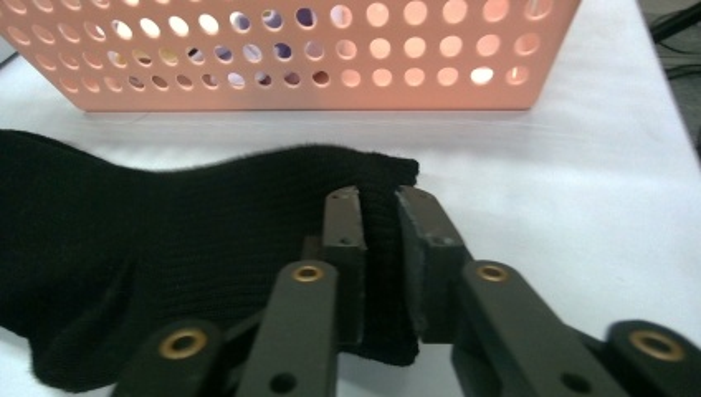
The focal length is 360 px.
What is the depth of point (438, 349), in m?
0.119
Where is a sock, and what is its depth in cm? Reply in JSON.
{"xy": [139, 248], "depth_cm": 13.6}
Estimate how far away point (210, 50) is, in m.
0.169
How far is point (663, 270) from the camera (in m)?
0.123
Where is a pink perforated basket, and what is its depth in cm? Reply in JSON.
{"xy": [143, 55], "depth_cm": 17.7}
